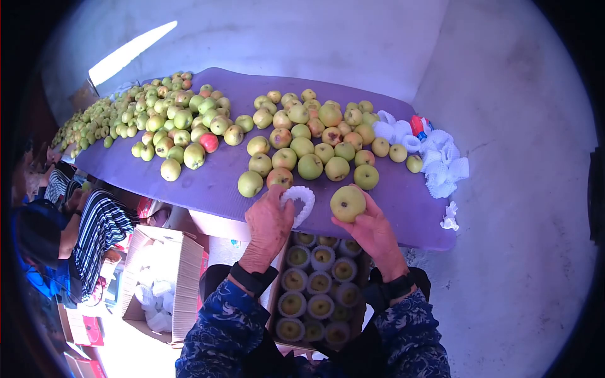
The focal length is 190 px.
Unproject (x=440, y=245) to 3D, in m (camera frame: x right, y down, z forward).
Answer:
(0.388, 0.147, 0.459)

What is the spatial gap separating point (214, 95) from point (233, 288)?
751 millimetres

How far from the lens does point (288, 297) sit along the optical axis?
51.9 centimetres

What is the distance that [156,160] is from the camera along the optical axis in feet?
1.68

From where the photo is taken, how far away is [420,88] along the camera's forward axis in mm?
754

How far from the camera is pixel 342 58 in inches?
32.28

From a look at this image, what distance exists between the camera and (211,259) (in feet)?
2.55

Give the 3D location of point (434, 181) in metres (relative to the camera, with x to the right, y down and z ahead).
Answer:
(0.403, -0.045, 0.526)

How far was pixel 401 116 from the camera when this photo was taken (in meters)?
0.98

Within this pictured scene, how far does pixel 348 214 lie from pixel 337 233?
12.0 cm

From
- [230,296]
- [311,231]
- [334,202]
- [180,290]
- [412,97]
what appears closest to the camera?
[230,296]

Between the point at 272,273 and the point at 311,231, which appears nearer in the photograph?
the point at 272,273

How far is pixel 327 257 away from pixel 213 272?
36.6 cm

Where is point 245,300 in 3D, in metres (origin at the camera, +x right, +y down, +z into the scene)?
(-0.102, 0.171, 0.271)

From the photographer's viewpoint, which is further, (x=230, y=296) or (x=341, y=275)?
(x=341, y=275)

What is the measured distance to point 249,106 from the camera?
70.4 cm

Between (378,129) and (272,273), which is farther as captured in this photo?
(378,129)

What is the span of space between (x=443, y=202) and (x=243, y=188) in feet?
1.95

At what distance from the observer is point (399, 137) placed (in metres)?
0.60

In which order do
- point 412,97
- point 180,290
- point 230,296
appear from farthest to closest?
point 412,97
point 180,290
point 230,296

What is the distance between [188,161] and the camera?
1.519 ft

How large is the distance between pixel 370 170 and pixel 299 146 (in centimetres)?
19.8

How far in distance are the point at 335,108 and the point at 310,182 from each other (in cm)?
25.4
